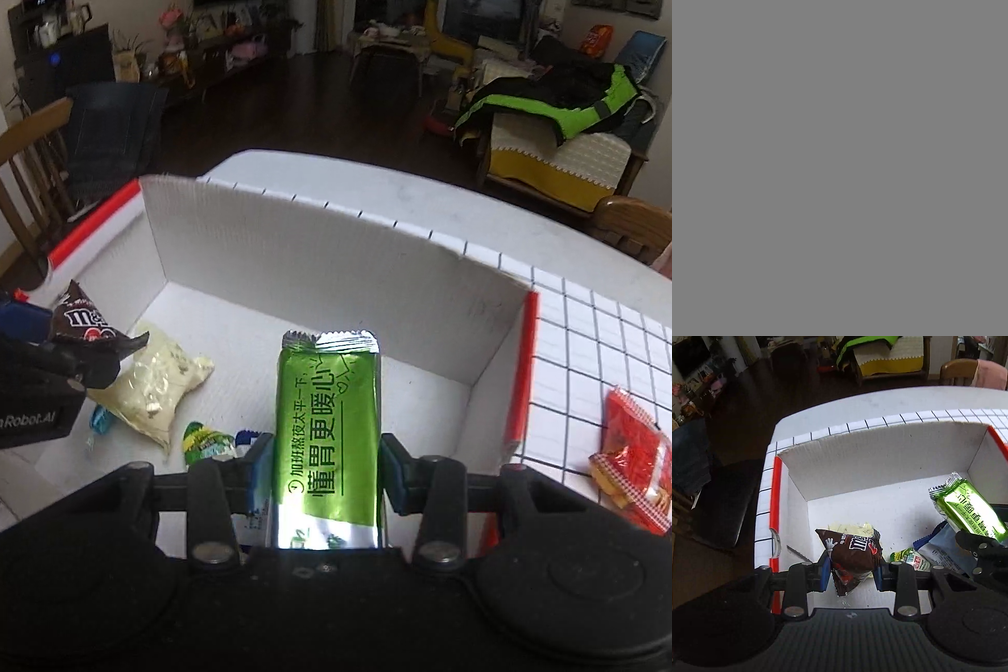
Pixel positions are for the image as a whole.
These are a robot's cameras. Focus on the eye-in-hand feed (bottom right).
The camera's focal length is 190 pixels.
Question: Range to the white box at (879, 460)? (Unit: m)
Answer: approx. 0.243 metres

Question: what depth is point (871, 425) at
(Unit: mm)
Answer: approx. 363 millimetres

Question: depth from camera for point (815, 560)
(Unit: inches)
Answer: approx. 10.1 inches

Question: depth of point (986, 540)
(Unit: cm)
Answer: approx. 11.8 centimetres

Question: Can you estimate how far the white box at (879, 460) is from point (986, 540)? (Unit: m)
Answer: approx. 0.163 metres

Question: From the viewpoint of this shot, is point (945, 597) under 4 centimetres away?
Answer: nope

